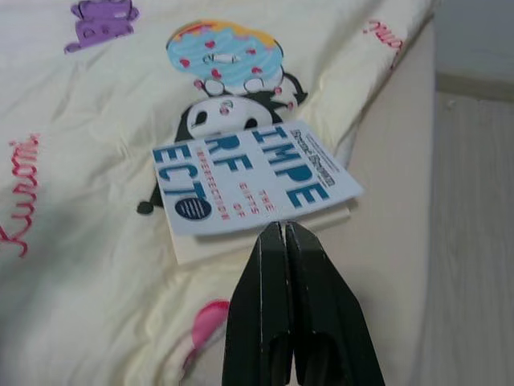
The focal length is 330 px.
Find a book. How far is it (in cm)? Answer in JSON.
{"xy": [248, 178], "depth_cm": 35.3}
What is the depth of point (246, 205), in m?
0.327
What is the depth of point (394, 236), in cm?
38.0
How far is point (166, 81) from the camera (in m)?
0.405
